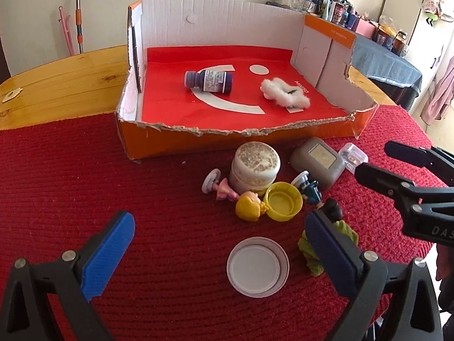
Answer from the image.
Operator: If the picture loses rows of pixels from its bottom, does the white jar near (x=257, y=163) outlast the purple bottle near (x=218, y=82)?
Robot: no
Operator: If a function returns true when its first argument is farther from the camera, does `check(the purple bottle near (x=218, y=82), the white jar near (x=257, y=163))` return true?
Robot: yes
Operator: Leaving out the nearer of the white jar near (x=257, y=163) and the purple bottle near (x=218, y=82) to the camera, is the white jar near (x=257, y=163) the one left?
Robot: no
